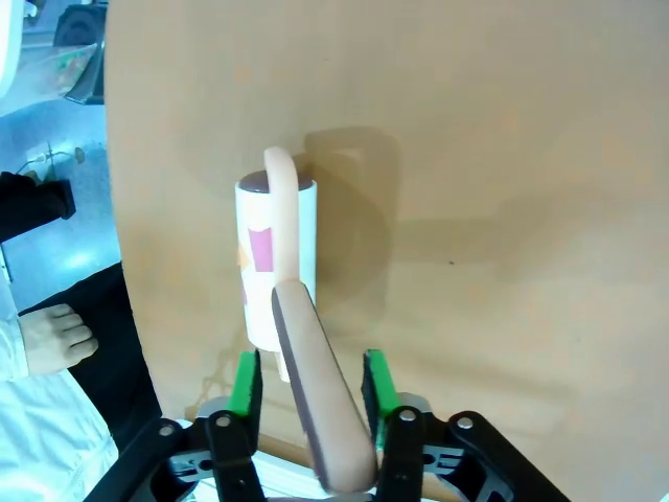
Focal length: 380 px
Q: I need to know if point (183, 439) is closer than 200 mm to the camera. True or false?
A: true
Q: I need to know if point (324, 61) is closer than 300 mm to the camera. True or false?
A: true
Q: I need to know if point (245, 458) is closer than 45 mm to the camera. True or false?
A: false
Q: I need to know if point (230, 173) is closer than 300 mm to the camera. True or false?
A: true
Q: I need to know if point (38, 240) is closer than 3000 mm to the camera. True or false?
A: true
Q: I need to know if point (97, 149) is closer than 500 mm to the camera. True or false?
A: false
